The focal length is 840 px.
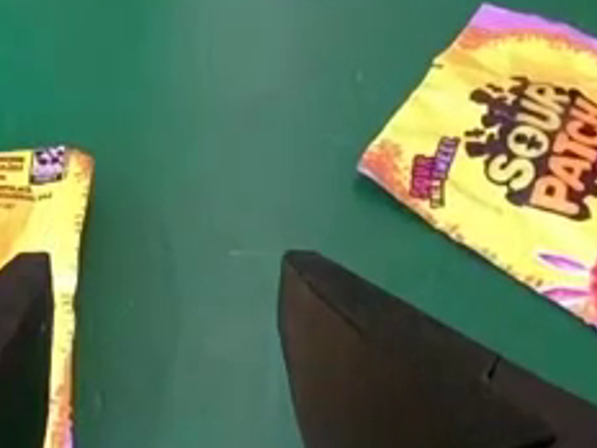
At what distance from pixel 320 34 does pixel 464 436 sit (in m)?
0.180

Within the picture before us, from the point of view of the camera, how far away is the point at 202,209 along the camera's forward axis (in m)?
0.200

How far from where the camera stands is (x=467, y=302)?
0.196 metres

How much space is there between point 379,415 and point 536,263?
4.94 inches

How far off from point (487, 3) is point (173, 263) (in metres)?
0.124

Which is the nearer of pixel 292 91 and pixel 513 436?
pixel 513 436

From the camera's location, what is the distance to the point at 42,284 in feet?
0.300

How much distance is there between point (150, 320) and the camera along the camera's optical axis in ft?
0.599

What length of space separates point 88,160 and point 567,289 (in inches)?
4.30

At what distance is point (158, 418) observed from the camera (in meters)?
0.171

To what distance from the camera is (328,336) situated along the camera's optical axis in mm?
93

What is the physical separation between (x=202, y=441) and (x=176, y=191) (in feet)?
0.199

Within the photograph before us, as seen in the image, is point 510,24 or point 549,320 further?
point 510,24

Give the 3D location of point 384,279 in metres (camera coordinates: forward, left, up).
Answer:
(0.196, -0.018, -0.012)

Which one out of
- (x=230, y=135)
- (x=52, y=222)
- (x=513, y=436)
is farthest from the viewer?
(x=230, y=135)

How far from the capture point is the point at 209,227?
0.648ft

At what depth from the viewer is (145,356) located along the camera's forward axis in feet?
0.584

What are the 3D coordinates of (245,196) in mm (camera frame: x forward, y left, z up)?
(203, 13, 7)

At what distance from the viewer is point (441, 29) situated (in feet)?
0.795

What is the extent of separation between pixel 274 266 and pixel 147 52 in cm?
7.3

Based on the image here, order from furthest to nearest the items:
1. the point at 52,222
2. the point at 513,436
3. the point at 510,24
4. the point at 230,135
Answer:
the point at 510,24 > the point at 230,135 > the point at 52,222 > the point at 513,436

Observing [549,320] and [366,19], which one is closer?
[549,320]

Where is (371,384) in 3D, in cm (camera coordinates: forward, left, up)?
(8.4, -0.6, -1.5)
